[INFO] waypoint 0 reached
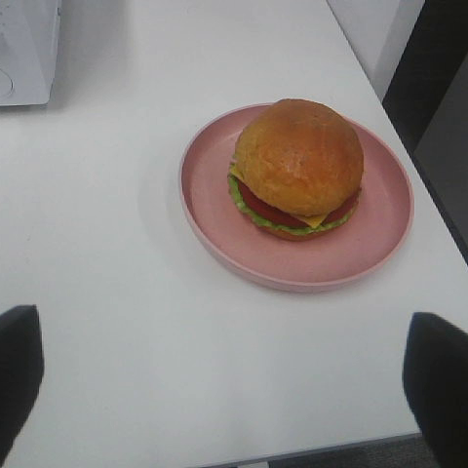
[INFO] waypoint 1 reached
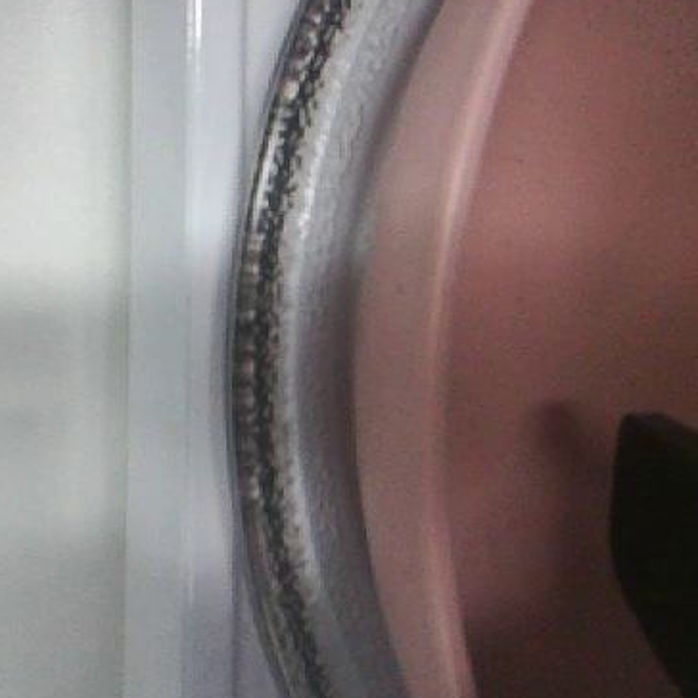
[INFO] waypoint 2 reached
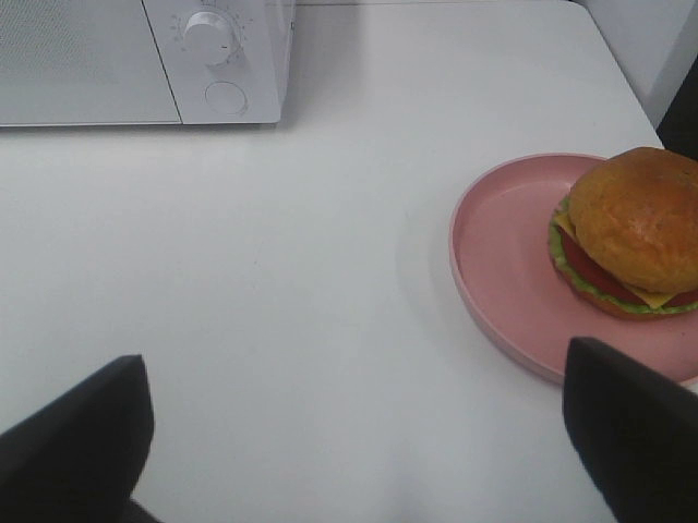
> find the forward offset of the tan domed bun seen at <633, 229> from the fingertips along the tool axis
Approximately 21.0 cm
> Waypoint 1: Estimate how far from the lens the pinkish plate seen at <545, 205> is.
Approximately 14.3 cm
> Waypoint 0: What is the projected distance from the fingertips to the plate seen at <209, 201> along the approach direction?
Approximately 30.5 cm
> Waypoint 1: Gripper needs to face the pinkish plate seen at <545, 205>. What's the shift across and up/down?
Right: 4.6 cm, up: 2.7 cm
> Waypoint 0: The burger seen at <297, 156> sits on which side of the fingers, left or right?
Right
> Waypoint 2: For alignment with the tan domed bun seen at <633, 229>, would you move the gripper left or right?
Right
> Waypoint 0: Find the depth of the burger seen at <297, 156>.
Approximately 35.6 cm
